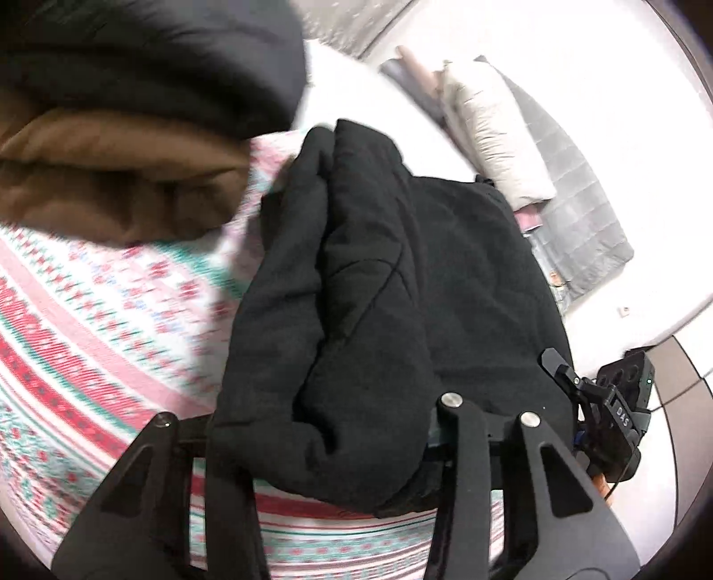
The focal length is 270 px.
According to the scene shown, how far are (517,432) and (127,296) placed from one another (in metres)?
0.203

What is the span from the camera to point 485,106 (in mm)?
1094

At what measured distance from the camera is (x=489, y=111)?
3.613 ft

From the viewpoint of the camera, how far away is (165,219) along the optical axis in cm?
14.9

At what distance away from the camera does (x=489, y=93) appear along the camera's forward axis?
1.076 m

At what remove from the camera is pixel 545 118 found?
48.18 inches

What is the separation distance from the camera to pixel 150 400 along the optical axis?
113 mm

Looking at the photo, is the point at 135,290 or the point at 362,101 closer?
the point at 135,290

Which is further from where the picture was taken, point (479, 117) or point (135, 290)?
point (479, 117)

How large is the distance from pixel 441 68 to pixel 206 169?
1640 mm

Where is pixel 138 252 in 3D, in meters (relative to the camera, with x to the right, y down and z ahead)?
(-0.141, -0.022, 0.145)

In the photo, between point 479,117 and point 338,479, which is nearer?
point 338,479

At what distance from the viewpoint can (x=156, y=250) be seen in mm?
155

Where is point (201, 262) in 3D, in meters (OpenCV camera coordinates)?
(-0.105, -0.016, 0.178)

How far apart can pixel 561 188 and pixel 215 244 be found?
6.171 ft

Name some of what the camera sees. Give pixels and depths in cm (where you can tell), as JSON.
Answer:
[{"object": "white pillow", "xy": [494, 134], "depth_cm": 112.9}, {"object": "brown garment", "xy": [111, 187]}, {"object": "dark garment", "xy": [147, 58]}, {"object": "bed", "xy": [89, 321]}, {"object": "black coat", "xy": [401, 276]}, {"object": "grey quilt", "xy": [575, 200], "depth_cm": 120.8}]

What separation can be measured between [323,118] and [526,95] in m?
1.842

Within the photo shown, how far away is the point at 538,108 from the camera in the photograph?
1.241 metres
